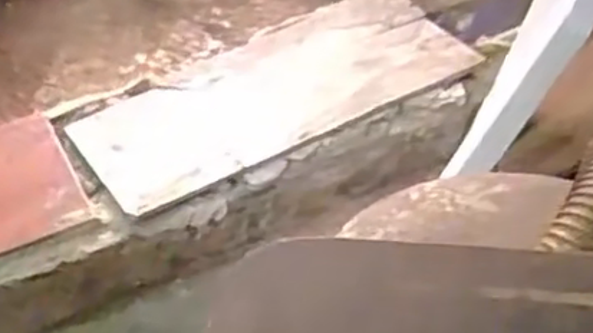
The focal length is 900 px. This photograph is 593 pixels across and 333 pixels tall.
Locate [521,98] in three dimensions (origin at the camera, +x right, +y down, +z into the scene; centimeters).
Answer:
(27.5, -8.4, 115.1)

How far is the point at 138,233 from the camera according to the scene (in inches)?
46.67

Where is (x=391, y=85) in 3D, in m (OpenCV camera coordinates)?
(0.136, -0.118, 1.339)

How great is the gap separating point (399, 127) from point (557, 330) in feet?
3.40

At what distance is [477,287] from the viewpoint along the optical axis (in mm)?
305

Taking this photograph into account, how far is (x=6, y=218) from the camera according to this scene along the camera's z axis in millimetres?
1198

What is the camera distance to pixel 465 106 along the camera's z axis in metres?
1.35

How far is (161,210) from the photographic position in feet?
3.95

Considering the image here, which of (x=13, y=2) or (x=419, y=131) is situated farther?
(x=13, y=2)

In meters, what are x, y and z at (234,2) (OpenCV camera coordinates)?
(-0.113, -0.298, 1.638)

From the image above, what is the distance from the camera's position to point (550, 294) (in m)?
0.30

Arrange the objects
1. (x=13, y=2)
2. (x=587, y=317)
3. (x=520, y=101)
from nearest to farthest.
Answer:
(x=587, y=317) → (x=520, y=101) → (x=13, y=2)

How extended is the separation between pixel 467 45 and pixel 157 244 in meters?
0.55

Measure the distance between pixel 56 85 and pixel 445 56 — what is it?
68.3 cm

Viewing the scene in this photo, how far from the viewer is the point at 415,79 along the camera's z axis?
4.403 ft

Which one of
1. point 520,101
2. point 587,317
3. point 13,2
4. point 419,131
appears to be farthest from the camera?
point 13,2

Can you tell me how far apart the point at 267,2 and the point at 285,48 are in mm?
261

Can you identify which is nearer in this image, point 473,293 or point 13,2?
point 473,293

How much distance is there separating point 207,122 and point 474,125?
15.32 inches

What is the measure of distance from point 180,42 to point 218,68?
0.30 metres

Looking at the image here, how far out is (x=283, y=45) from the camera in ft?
4.62

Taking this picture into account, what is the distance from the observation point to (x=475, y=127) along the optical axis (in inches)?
53.38

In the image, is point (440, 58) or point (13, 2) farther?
point (13, 2)
